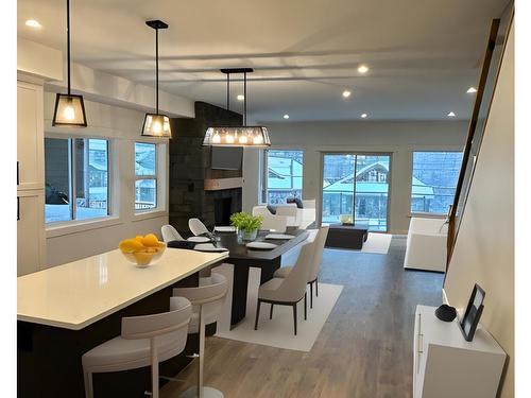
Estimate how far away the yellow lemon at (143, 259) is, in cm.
272.7
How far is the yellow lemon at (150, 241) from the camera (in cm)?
277.1
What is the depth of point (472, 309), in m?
2.33
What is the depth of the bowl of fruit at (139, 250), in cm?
274.6
